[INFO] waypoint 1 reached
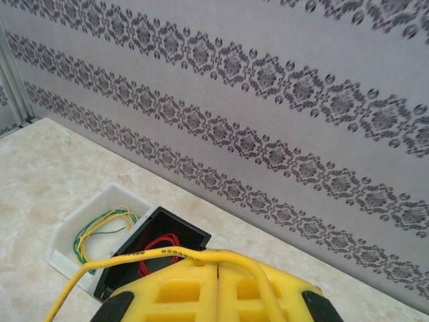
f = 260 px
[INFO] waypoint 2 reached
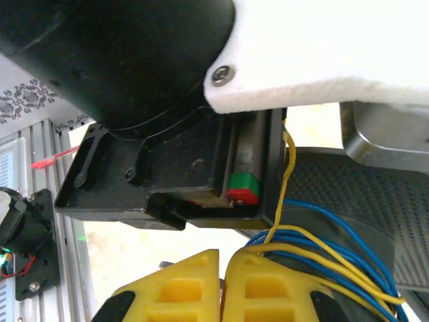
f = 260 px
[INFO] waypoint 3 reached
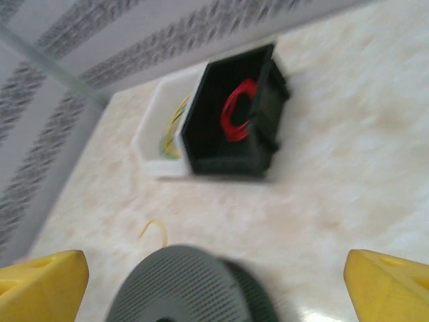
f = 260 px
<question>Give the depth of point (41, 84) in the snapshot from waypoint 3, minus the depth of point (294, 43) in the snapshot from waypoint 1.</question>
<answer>40.5 cm</answer>
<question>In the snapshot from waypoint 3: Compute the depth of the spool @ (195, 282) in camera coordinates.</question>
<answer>About 25.9 cm</answer>
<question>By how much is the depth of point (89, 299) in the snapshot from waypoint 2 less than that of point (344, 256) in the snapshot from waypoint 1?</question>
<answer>12.9 cm</answer>
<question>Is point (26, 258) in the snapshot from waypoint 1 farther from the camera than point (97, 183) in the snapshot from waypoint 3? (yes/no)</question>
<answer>No</answer>
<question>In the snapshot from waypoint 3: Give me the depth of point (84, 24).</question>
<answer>About 61.3 cm</answer>
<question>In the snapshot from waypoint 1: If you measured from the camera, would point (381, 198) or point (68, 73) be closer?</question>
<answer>Point (381, 198)</answer>
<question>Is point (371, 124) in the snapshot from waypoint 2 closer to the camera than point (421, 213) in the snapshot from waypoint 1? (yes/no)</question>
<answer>Yes</answer>
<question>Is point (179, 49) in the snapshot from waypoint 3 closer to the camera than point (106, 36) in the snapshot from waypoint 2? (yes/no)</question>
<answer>No</answer>
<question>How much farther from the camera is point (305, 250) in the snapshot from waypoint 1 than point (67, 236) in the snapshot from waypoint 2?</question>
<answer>11.4 cm</answer>
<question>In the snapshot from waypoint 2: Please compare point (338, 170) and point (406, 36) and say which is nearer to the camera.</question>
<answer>Point (406, 36)</answer>
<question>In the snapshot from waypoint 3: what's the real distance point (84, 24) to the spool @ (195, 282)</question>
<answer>About 63.8 cm</answer>
